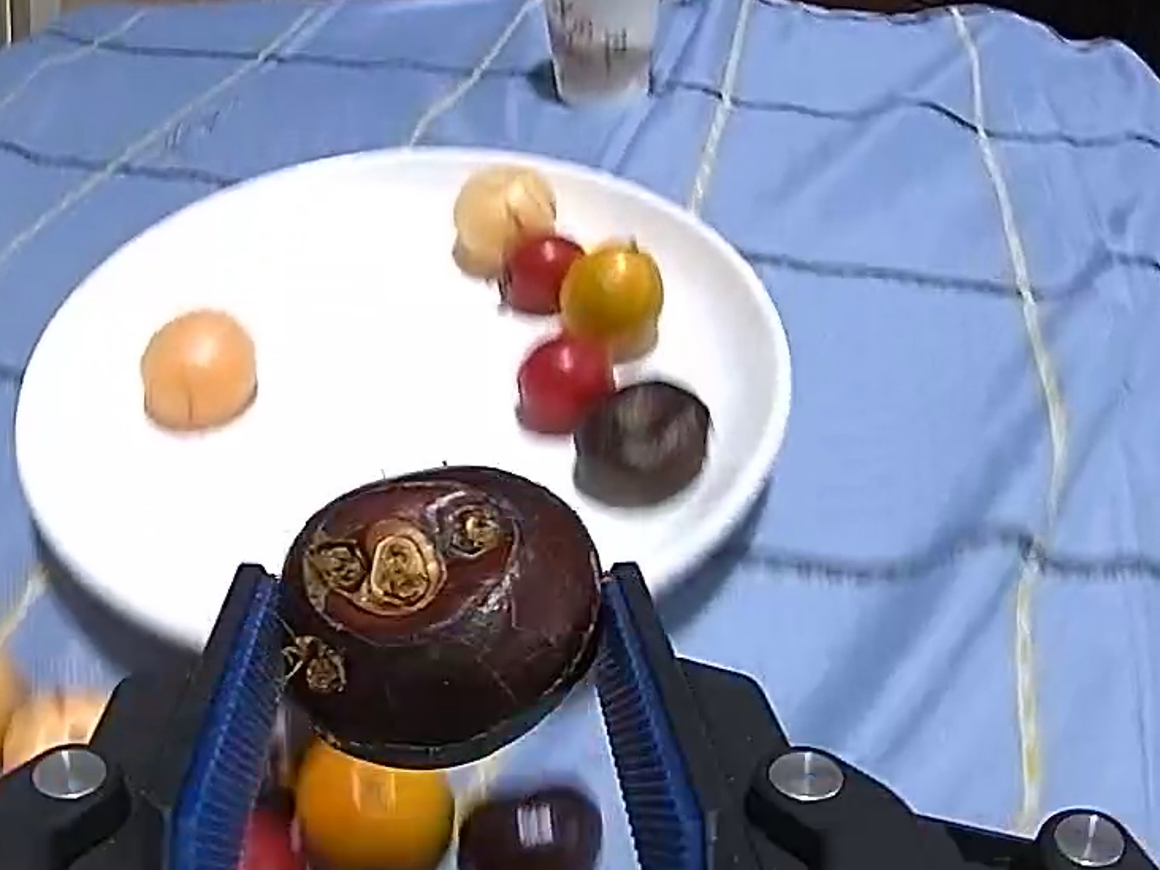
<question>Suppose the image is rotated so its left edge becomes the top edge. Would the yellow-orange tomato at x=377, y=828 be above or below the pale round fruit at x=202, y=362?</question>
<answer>Below.</answer>
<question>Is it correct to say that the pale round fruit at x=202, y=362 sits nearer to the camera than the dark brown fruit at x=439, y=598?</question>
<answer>No.</answer>
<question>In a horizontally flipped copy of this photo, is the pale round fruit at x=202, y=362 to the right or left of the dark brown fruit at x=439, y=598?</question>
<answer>Right.</answer>
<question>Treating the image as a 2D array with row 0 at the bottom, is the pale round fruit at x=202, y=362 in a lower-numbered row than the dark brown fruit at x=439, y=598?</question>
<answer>No.</answer>
